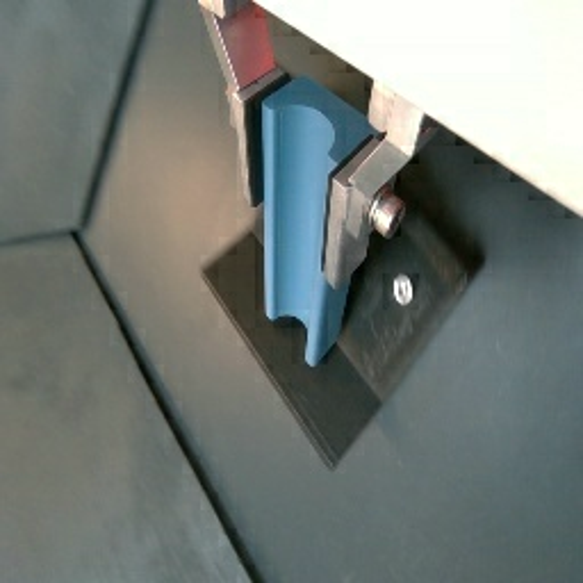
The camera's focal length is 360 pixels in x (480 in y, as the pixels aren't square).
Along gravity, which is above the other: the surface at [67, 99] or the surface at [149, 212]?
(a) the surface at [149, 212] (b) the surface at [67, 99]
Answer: b
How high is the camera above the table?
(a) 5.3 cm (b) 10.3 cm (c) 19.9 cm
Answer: c
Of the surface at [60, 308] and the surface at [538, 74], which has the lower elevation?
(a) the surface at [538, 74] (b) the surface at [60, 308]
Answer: b
